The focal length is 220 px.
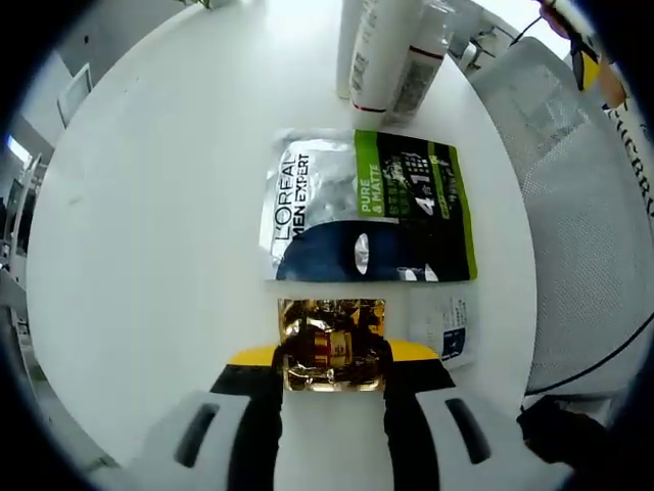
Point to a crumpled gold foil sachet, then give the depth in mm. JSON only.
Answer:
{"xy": [333, 324], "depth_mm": 115}

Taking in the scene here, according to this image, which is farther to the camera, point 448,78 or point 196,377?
point 448,78

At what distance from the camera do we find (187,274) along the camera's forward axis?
0.127m

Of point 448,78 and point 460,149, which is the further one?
point 448,78

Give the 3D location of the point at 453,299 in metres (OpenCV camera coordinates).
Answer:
(0.087, 0.039, 0.134)

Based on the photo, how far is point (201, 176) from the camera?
0.471 feet

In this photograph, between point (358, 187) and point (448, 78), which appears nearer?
point (358, 187)

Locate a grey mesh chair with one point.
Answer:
(572, 152)

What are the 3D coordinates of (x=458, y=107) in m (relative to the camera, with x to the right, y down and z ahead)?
(0.148, -0.159, 0.182)

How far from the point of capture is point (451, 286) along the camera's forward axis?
136 millimetres

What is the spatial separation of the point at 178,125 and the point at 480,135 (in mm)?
326

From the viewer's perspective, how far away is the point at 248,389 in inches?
2.42

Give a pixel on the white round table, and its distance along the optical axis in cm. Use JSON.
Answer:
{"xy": [164, 205], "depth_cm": 13.7}

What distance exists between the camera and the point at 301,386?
0.361 ft

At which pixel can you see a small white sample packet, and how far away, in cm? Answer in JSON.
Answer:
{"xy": [451, 328], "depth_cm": 12.9}

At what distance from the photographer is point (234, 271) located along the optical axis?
0.427 ft

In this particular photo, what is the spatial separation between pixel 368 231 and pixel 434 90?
0.205 meters

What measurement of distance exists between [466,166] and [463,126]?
0.194 ft

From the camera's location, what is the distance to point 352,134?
15.5 centimetres

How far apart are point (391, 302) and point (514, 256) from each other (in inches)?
5.24

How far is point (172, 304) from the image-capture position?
4.78 inches
